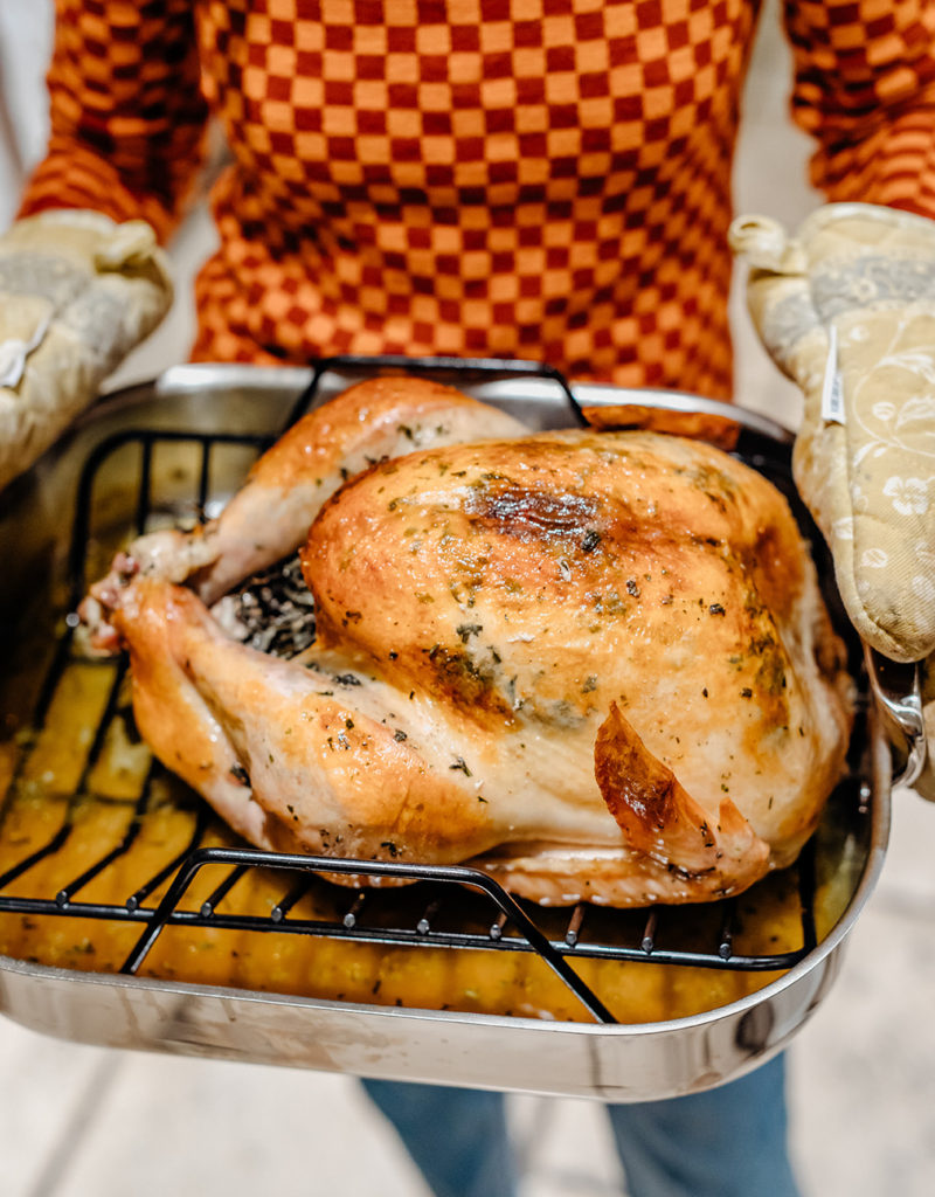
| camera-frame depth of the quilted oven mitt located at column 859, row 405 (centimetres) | 78.5 |
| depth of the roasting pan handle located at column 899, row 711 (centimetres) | 73.9 |
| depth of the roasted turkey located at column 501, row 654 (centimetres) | 75.0 |
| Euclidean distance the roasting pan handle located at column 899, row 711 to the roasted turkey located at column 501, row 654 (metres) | 0.172 |
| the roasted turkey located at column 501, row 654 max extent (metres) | 0.339 |
